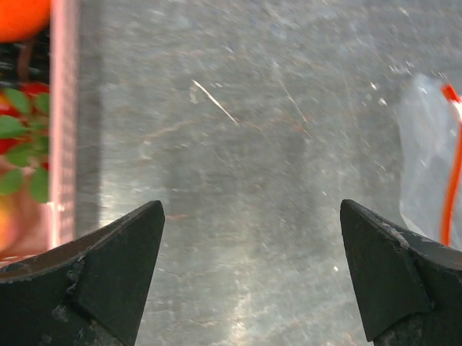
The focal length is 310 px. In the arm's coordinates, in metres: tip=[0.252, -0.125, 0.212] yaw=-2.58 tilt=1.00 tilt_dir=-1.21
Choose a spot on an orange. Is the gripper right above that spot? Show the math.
Orange: pixel (19, 5)
Where the gripper would land: (198, 201)
Error right in the picture ~ -0.140 m
Error up in the picture ~ 0.141 m
Picture right, in the arm's axes = (cos(yaw), sin(yaw)) = (cos(-2.58), sin(-2.58)) = (-0.846, -0.533)
Picture up, in the arm's axes = (-sin(yaw), cos(yaw)) = (0.533, -0.846)
Move = error right * picture right + error up * picture up = -0.140 * (-0.846, -0.533) + 0.141 * (0.533, -0.846) = (0.194, -0.045) m
New position = tip + move = (0.252, -0.125) + (0.194, -0.045) = (0.446, -0.170) m
Length of the move = sqrt(0.194**2 + (-0.045)**2) = 0.199 m
Lined up (within 0.02 m)? 0.199 >= 0.02, so no
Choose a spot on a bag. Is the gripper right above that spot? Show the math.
Bag: pixel (438, 176)
Where the gripper would land: (198, 201)
Error right in the picture ~ 0.345 m
Error up in the picture ~ 0.032 m
Picture right, in the arm's axes = (cos(yaw), sin(yaw)) = (cos(-2.58), sin(-2.58)) = (-0.846, -0.533)
Picture up, in the arm's axes = (-sin(yaw), cos(yaw)) = (0.533, -0.846)
Move = error right * picture right + error up * picture up = 0.345 * (-0.846, -0.533) + 0.032 * (0.533, -0.846) = (-0.275, -0.211) m
New position = tip + move = (0.252, -0.125) + (-0.275, -0.211) = (-0.023, -0.336) m
Length of the move = sqrt((-0.275)**2 + (-0.211)**2) = 0.347 m
Lined up (within 0.02 m)? 0.347 >= 0.02, so no
